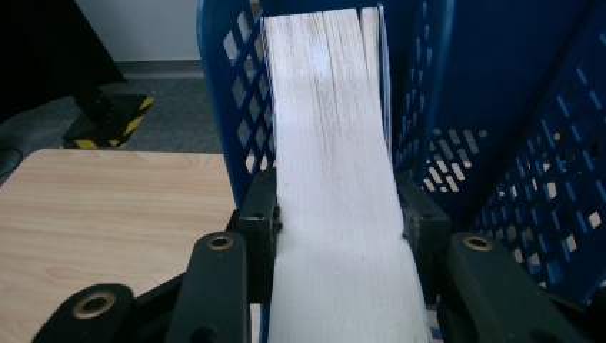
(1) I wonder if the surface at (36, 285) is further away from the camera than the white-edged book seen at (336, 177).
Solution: Yes
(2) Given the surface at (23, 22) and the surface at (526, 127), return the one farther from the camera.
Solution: The surface at (23, 22)
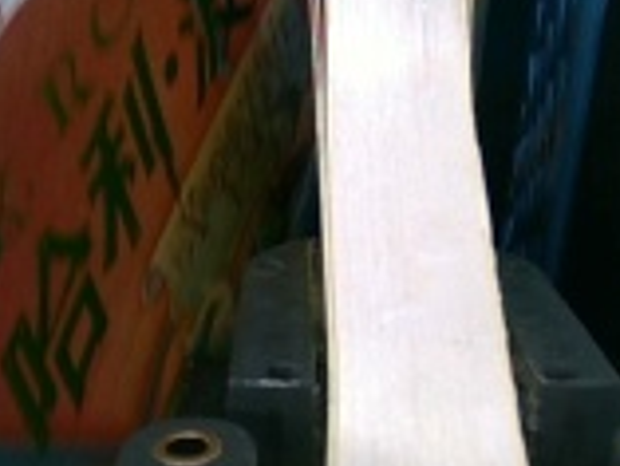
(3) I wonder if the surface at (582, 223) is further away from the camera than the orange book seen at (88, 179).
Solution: Yes
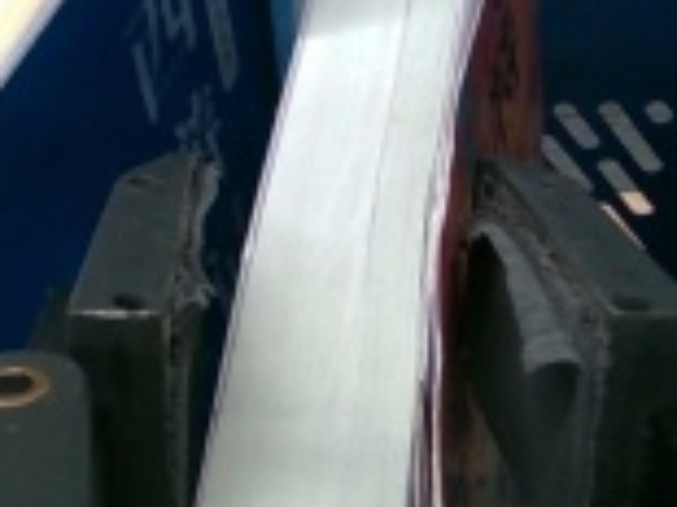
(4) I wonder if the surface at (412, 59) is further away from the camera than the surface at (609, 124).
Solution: No
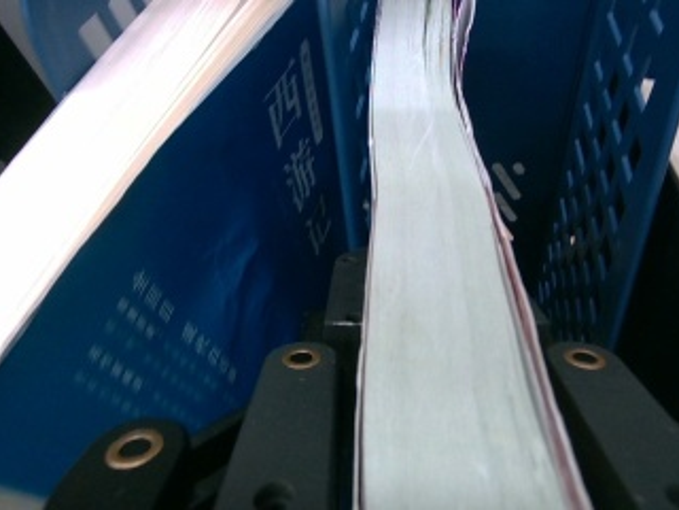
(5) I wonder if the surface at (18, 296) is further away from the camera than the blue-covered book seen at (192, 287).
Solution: No
